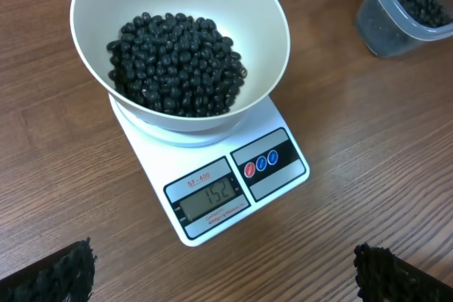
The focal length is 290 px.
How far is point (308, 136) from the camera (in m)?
0.33
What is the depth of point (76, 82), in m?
0.29
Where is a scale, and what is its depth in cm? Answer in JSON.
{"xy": [220, 170], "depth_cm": 27.5}
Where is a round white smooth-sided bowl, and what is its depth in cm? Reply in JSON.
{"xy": [250, 20], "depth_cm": 27.7}
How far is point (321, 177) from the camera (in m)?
0.32
